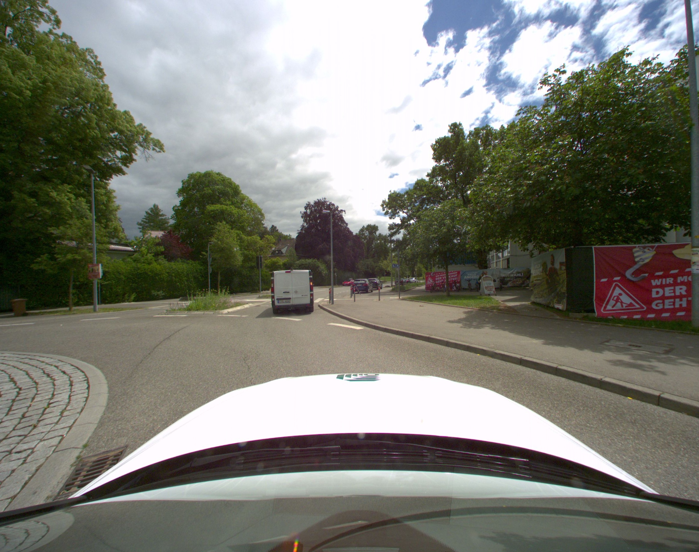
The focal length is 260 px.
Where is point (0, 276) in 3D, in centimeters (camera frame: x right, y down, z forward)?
(-2141, 13, 1582)

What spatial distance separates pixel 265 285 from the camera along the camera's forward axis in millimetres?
37912

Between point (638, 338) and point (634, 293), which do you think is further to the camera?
point (634, 293)

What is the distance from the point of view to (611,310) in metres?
7.12

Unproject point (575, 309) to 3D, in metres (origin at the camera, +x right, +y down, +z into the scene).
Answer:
(6.35, 0.99, 7.52)

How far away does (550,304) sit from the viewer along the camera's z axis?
8907 millimetres

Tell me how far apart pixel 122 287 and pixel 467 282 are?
100 feet

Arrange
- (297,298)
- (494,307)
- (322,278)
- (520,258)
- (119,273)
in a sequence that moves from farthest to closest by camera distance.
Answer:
(322,278) → (520,258) → (119,273) → (297,298) → (494,307)

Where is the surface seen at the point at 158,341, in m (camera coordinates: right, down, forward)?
(-5.11, 1.73, 6.84)

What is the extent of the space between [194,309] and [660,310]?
16804 mm

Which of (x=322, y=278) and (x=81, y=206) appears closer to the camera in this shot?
(x=81, y=206)

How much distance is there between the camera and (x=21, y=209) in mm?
15982

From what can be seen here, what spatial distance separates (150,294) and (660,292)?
1231 inches

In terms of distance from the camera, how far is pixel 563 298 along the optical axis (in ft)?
26.8

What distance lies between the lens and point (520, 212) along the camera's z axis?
8758mm

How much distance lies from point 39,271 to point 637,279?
98.1 feet

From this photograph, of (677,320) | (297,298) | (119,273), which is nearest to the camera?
(677,320)

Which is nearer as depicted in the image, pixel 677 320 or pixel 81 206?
pixel 677 320

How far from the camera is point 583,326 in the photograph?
627 centimetres

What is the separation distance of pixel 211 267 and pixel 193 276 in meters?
3.14

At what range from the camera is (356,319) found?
8.75 metres

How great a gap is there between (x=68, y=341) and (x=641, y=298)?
610 inches

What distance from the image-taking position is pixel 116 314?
14301 mm
